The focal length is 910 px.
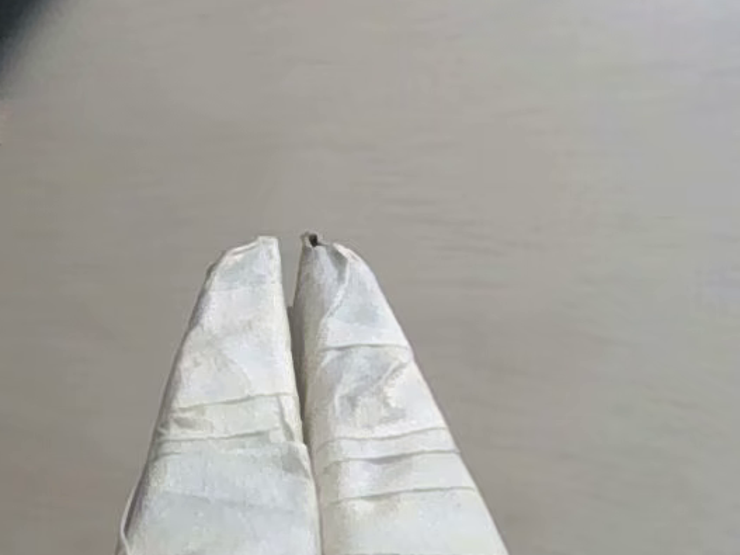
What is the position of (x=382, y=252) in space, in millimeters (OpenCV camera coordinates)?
(4, -10, 383)

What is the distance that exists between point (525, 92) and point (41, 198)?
0.735ft

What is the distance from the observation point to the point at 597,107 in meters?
0.388

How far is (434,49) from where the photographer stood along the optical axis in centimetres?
40.9

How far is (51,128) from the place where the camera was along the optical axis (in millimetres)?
430

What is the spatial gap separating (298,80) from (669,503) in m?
0.230

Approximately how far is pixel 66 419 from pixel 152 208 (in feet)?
0.338

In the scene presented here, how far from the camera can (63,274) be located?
404 mm

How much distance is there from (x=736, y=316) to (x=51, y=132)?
1.007ft

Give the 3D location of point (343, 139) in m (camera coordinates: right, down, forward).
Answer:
(-0.013, -0.060, 0.402)

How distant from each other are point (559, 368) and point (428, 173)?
3.81 inches

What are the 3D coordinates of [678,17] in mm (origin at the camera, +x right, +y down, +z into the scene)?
(120, -103, 394)

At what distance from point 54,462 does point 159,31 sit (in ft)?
0.697

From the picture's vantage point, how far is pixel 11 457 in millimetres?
380

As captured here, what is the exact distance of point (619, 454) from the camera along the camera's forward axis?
34.0 cm

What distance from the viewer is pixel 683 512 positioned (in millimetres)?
330

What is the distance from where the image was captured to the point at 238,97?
416mm

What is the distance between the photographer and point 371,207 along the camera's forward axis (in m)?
0.390
